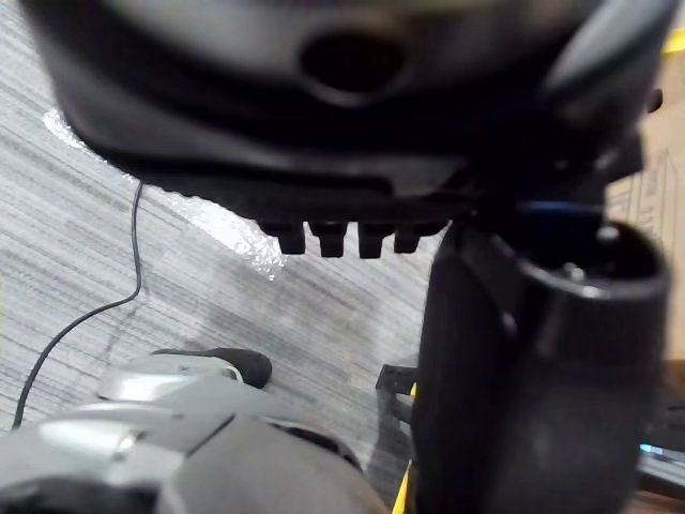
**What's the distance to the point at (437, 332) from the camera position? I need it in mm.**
65 millimeters

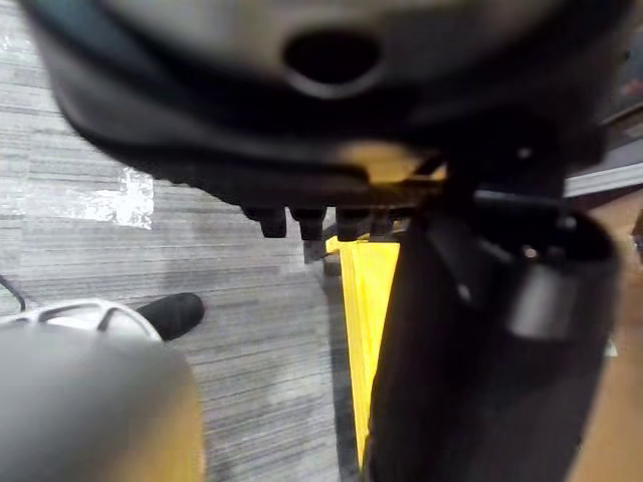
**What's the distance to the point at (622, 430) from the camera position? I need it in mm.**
342 millimeters

